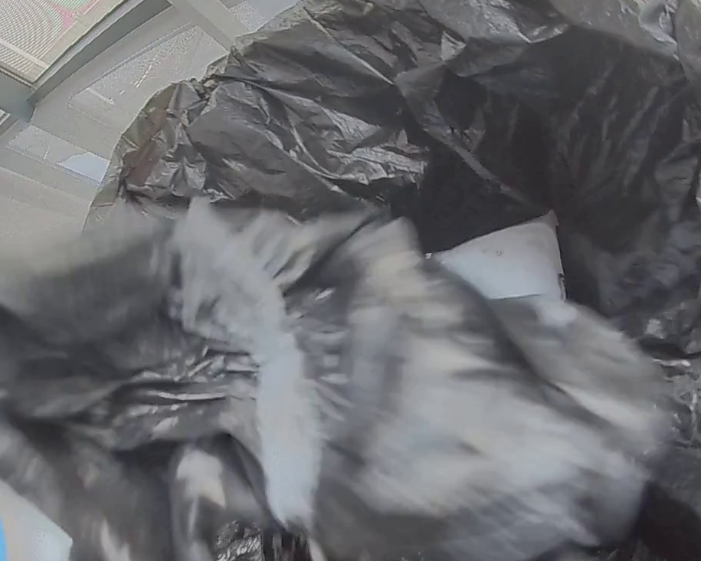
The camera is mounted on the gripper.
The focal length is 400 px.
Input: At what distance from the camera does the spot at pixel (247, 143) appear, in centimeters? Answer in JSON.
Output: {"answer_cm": 12.4}
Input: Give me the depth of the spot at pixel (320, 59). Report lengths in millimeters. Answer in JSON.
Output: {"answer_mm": 110}
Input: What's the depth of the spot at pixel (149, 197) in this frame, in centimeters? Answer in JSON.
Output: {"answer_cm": 13.3}
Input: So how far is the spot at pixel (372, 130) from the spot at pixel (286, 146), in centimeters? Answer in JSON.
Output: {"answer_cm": 2.9}
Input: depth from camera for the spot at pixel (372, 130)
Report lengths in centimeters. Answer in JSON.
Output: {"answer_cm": 12.4}
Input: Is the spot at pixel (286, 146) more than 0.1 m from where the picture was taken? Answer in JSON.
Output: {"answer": true}
